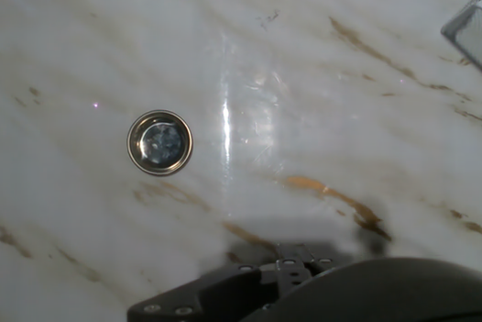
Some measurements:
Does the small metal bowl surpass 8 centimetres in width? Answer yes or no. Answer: No
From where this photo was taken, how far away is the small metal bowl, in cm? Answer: 40 centimetres
